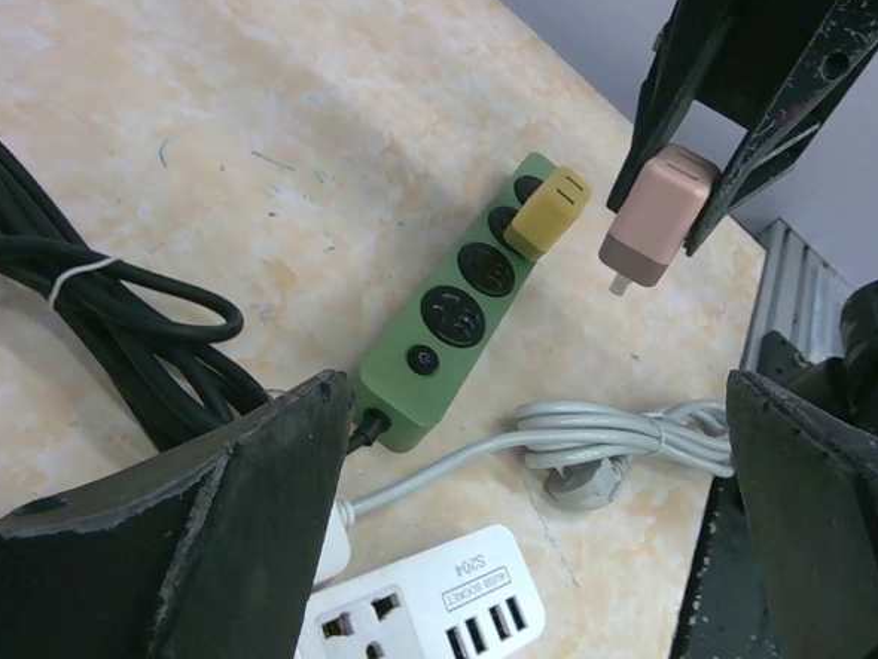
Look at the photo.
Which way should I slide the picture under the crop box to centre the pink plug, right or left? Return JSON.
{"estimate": "left"}
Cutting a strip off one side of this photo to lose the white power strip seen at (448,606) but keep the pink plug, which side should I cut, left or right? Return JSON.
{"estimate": "left"}
